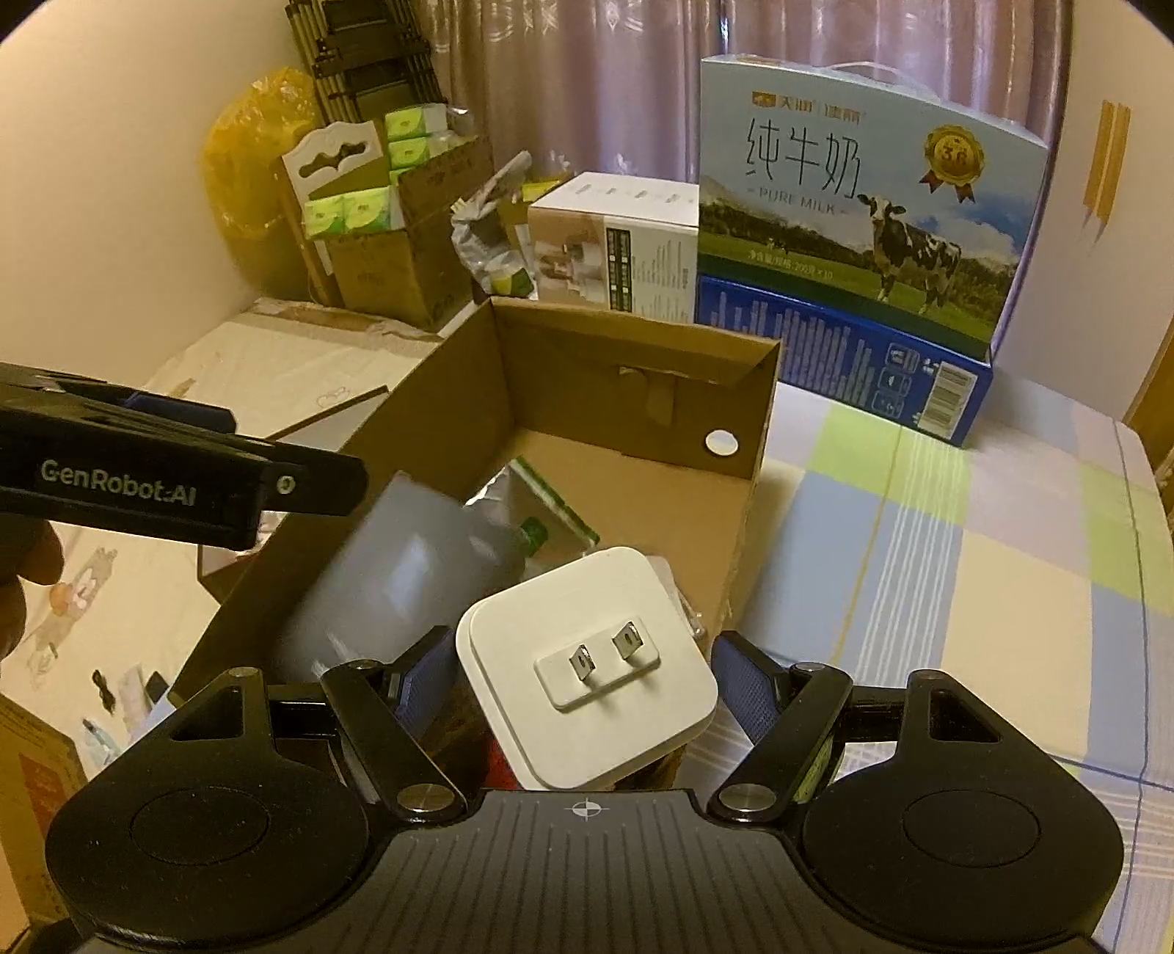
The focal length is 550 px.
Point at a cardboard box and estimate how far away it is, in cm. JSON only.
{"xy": [613, 240], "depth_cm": 47.9}
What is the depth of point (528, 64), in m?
1.236
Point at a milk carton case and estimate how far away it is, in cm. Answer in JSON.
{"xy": [874, 200], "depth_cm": 32.4}
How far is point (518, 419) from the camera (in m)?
0.459
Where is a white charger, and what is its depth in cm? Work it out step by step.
Pixel: (588, 674)
Edge pixels: (543, 574), (633, 771)
Span in the image = √((633 − 543)² + (771 − 574)²) = 217 px
Real span ≈ 5.2 cm
Distance = focal length × real span ÷ span in the image = 550 × 5.2 ÷ 217 = 13.2 cm
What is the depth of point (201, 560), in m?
0.610
